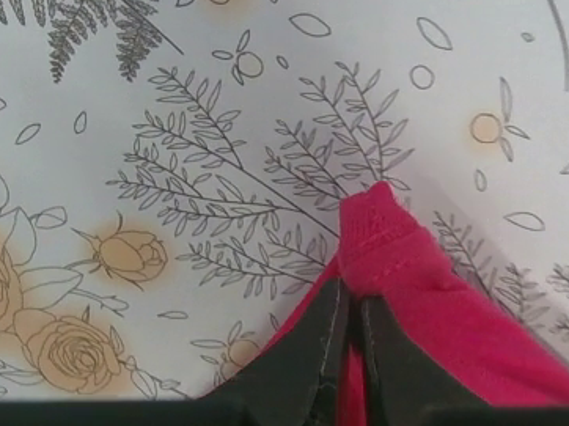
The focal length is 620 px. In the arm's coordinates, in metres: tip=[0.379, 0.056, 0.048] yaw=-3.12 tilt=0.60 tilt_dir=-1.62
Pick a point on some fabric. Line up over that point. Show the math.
Fabric: pixel (389, 257)
Spot straight below the gripper: (347, 259)
Gap right in the picture ~ 0.010 m
Gap up in the picture ~ 0.008 m
Picture right, in the arm's axes = (cos(yaw), sin(yaw)) = (cos(-3.12), sin(-3.12)) = (-1.000, -0.022)
Picture up, in the arm's axes = (-sin(yaw), cos(yaw)) = (0.022, -1.000)
Move = gap right * picture right + gap up * picture up = 0.010 * (-1.000, -0.022) + 0.008 * (0.022, -1.000) = (-0.010, -0.008) m
Goal = tip + move = (0.379, 0.056) + (-0.010, -0.008) = (0.369, 0.048) m
Length of the move = sqrt((-0.010)**2 + (-0.008)**2) = 0.013 m
Lined up before the move (within 0.02 m)? 0.013 < 0.02, so yes
